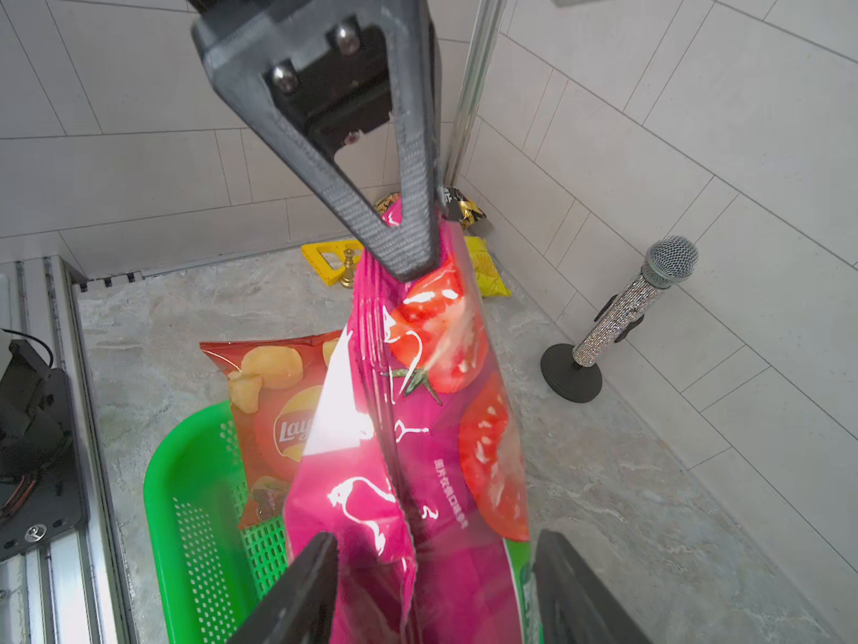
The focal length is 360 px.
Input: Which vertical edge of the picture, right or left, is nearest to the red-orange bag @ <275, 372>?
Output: Left
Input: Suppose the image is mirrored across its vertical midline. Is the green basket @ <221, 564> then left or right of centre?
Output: Right
